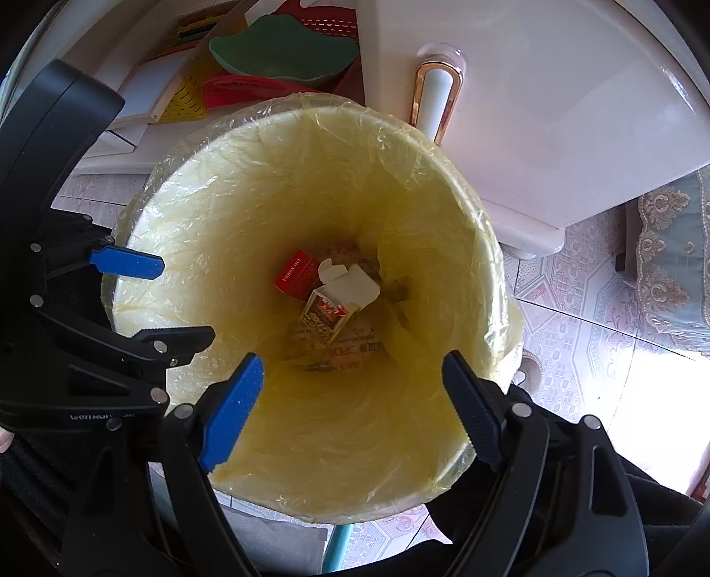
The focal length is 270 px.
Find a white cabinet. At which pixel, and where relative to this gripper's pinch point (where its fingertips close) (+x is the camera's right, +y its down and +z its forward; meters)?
[555,111], offset (0.131, -0.151, -0.013)

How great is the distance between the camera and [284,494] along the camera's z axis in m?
0.127

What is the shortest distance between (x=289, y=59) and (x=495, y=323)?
0.411 meters

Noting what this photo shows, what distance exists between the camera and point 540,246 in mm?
303

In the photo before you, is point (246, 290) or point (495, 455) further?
point (246, 290)

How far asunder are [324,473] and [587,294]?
52.5cm

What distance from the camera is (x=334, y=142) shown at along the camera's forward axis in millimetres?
145

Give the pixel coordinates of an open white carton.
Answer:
(351,284)

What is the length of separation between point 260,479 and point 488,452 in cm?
14.5

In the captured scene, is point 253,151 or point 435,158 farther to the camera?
point 253,151

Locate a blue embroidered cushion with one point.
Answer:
(675, 249)

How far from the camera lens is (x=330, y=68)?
0.284 meters

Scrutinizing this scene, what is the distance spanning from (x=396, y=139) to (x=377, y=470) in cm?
18.6

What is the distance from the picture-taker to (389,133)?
0.399 ft

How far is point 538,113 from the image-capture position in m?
0.126

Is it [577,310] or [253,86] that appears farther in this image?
[577,310]

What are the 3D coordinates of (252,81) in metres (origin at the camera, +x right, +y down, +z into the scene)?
(-0.111, -0.219, 0.218)

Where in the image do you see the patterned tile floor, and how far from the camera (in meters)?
(568,284), 0.384 meters

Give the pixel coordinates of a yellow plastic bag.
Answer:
(222, 187)

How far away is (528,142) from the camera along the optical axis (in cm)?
16.1

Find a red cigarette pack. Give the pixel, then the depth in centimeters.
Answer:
(295,272), 33.6 centimeters

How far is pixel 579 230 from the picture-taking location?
0.385 m

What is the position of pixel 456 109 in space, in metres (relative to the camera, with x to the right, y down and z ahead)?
(0.073, -0.127, 0.158)
